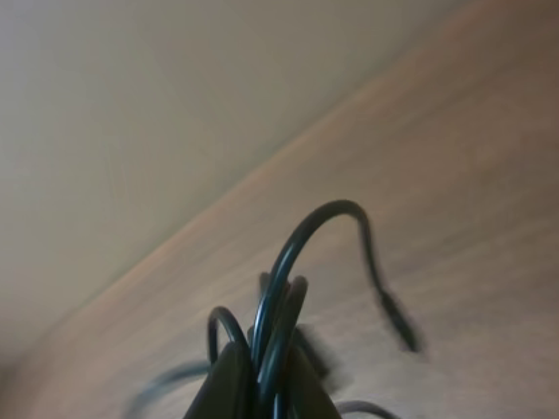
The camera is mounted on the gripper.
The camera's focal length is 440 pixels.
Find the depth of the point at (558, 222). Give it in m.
It's about 0.238 metres away.
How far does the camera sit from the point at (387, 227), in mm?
It's roughly 329 millimetres from the lens.
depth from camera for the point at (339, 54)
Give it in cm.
About 44.9 centimetres from the camera.
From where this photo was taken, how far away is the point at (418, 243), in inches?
Estimated at 11.8 inches.
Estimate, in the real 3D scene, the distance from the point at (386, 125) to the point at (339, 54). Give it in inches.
It's about 4.1 inches.
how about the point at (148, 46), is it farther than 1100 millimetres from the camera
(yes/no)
no
